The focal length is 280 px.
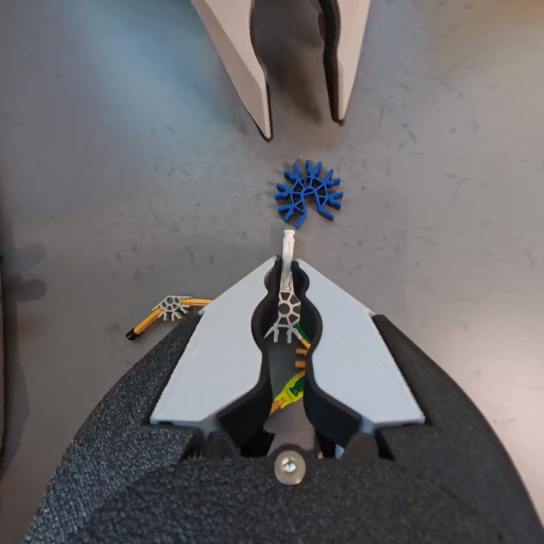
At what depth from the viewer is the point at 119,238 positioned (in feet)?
0.56

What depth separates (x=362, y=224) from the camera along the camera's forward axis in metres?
0.16

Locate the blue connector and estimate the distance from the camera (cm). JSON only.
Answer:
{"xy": [309, 189], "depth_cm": 15.8}

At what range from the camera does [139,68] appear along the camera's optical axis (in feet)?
0.59

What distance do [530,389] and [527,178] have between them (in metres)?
0.12

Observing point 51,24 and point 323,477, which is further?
point 51,24

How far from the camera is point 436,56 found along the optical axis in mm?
159

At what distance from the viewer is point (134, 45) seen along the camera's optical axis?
0.18 metres

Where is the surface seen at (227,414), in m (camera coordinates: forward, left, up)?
(0.063, 0.010, -0.034)

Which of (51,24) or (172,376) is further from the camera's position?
(51,24)

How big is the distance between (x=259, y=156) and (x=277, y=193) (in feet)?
0.08

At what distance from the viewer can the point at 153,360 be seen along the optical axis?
7.9 centimetres

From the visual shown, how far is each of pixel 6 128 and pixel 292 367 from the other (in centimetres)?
22.5

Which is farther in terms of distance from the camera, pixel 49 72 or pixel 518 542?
pixel 49 72

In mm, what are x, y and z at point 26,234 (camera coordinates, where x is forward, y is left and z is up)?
(179, 147, 21)

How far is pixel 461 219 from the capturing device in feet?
0.49

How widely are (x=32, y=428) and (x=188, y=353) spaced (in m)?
0.16

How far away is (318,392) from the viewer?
0.222 ft

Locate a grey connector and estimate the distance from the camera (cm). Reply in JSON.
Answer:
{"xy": [286, 312], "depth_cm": 15.5}
